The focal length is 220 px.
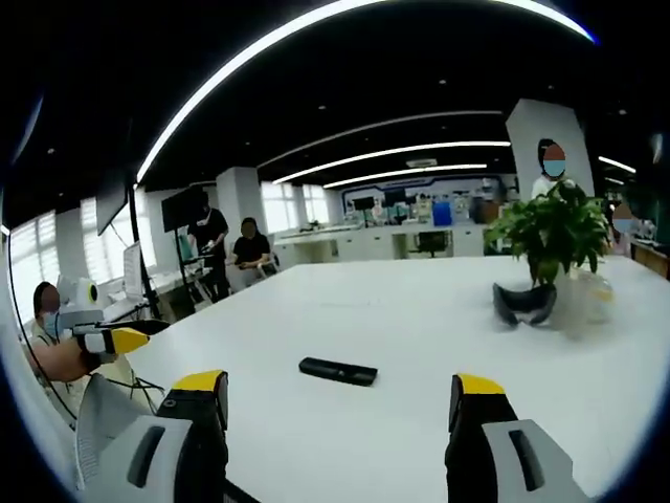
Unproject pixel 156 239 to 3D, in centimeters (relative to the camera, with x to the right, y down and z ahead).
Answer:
(-288.4, -45.2, 262.8)

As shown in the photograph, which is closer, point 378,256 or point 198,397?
point 198,397

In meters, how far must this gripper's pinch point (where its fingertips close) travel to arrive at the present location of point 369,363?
0.29

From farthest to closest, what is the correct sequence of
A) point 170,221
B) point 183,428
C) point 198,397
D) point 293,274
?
point 170,221
point 293,274
point 198,397
point 183,428

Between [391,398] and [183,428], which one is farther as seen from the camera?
[391,398]

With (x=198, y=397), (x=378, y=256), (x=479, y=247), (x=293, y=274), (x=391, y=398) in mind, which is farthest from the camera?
(x=378, y=256)

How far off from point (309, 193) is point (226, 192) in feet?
6.82

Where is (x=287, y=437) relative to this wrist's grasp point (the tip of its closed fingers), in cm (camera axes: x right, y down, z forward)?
(-8.0, 17.9, 10.6)

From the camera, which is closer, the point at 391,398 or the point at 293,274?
the point at 391,398

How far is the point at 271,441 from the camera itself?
225 millimetres

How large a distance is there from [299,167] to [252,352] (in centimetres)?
466.8

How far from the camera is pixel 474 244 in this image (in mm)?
2176

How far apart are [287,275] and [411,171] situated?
4.68m

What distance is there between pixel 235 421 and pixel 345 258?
2684 millimetres

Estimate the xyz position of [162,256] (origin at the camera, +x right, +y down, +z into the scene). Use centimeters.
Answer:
(-278.8, -18.5, 271.6)

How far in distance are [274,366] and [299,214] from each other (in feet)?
15.61

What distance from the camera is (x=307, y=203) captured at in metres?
4.92

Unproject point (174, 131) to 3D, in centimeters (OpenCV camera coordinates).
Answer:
(-184.3, -154.0, 161.6)

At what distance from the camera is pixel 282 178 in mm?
4517

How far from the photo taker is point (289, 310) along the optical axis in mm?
695

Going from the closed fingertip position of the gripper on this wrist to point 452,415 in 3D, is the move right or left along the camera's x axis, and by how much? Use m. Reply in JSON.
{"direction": "right", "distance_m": 0.040}

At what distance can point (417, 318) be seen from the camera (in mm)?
518

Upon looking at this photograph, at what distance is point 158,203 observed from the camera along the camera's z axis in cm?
263.8

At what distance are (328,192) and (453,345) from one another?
514.4 cm

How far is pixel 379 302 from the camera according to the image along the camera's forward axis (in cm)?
66.0

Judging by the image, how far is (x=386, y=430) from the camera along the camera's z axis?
0.23 m

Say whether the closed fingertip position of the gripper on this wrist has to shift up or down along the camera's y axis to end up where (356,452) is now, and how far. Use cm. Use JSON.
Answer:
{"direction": "down", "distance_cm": 17.2}
